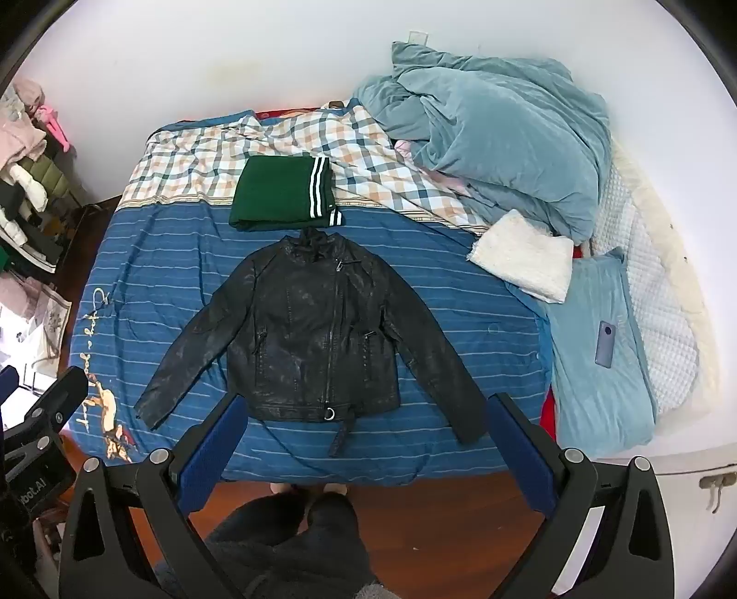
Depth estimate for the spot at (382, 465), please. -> about 0.525 metres
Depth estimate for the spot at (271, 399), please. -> about 0.552 metres
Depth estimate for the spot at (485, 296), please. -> about 0.712 metres
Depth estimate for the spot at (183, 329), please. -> about 0.598 metres
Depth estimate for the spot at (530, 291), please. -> about 0.704 metres
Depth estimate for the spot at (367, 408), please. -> about 0.559 metres
